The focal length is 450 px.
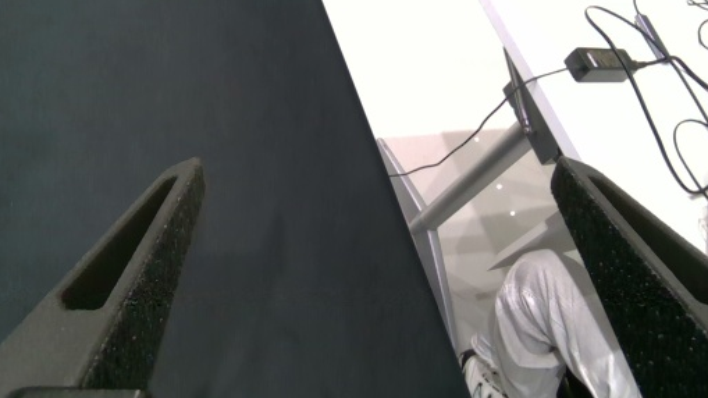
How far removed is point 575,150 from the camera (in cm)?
65.6

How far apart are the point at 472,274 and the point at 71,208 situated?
116.5cm

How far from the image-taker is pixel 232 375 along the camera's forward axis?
0.371 m

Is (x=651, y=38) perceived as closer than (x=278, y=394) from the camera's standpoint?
No

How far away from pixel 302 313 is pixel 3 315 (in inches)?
9.27

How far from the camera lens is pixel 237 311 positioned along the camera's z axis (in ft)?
1.292

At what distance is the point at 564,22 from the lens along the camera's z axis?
796 mm

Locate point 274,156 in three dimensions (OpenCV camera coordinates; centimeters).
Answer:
(-8.4, -4.5, 47.4)

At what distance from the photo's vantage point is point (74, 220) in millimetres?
382

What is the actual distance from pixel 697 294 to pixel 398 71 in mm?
1617

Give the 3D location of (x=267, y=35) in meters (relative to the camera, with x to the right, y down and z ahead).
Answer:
(-0.106, -0.200, 0.546)

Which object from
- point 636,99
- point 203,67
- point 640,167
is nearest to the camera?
point 203,67

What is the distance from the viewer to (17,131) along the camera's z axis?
399 mm

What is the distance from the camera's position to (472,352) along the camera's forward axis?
3.974ft

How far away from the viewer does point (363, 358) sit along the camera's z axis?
1.352ft

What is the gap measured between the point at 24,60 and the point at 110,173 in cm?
15.2

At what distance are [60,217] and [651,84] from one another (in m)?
0.900

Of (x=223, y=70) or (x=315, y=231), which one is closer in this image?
(x=315, y=231)

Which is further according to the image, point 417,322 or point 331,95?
point 331,95

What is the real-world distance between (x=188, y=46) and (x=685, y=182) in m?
0.730

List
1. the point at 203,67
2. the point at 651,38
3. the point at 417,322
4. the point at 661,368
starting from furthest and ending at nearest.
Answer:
1. the point at 651,38
2. the point at 203,67
3. the point at 417,322
4. the point at 661,368

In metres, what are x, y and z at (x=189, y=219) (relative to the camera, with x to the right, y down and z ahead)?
(-0.041, 0.005, 0.111)

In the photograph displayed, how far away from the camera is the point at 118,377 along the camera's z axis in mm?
75
